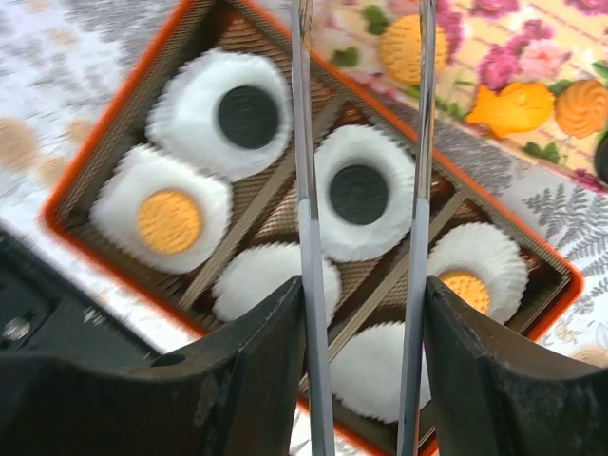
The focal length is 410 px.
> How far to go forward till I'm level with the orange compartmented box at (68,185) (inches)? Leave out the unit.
4.4
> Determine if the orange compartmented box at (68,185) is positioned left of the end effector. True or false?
true
